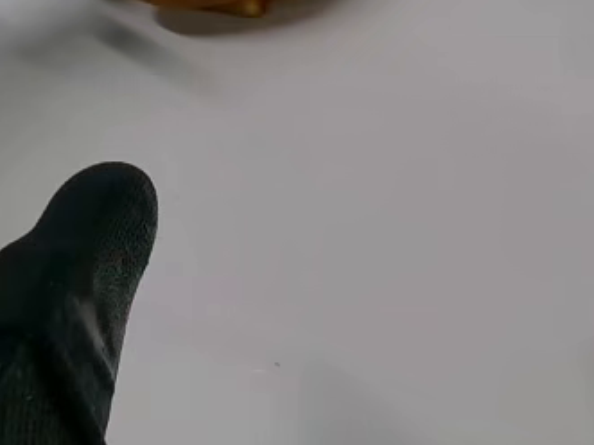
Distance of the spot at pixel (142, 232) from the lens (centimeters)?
approx. 9.9 cm
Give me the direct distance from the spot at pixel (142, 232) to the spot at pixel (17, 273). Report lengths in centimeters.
approx. 2.7 cm
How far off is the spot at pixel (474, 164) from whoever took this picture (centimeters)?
approx. 22.8 cm
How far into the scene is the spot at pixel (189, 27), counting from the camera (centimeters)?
approx. 31.0 cm
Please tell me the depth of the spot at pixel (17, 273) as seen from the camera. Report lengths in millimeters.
approx. 74 mm
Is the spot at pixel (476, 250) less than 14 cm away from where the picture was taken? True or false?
false
